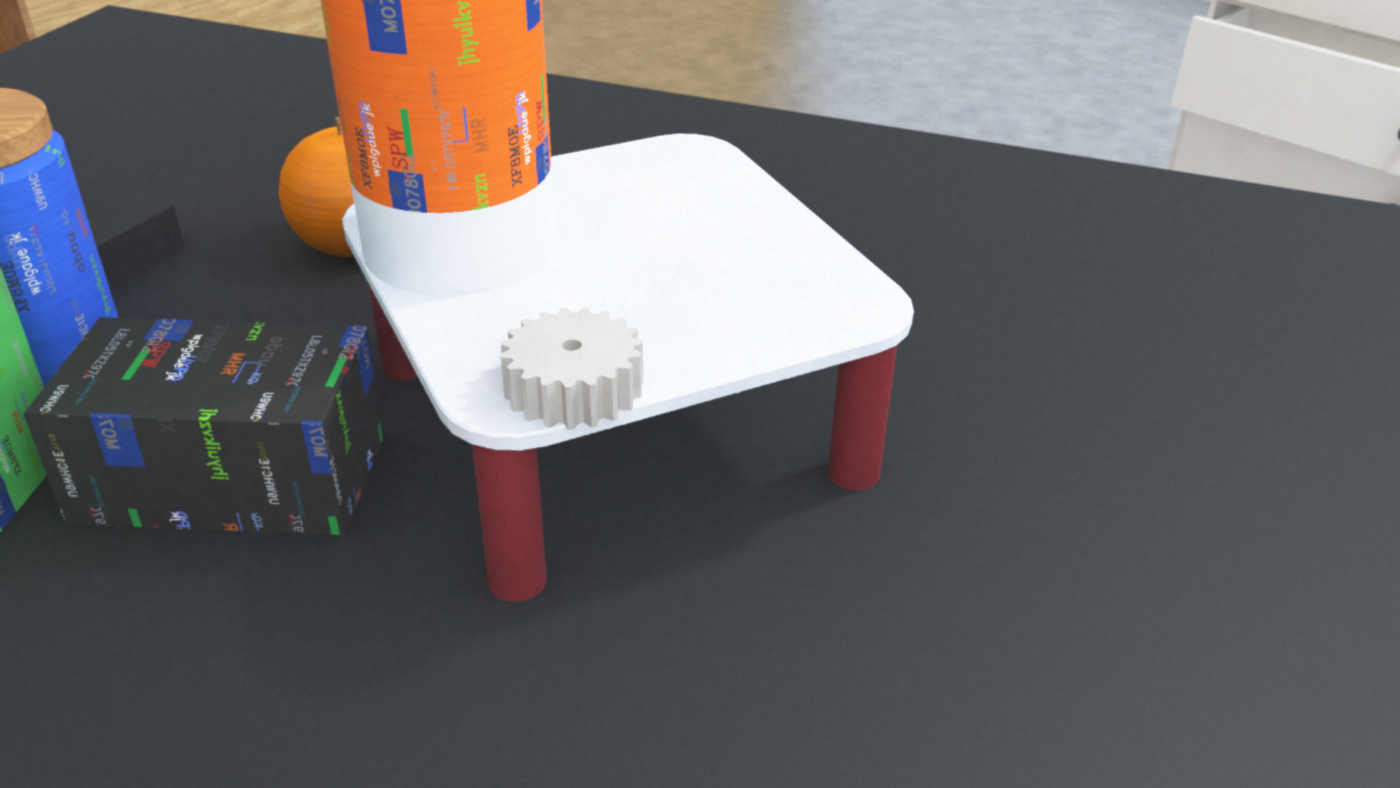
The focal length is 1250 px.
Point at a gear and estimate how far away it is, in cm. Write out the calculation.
Position in the image: (572, 367)
Endpoints: (502, 370), (642, 366)
Size in the image = √((642 − 502)² + (370 − 366)²) = 140 px
Physical size ≈ 5.3 cm
Depth = focal length × physical size ÷ size in the image = 1250 × 5.3 ÷ 140 = 47.3 cm
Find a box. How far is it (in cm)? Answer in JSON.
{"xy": [211, 425], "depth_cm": 51.9}
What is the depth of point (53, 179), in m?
0.58
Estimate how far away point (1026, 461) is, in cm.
60.3
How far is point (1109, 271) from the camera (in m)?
0.75
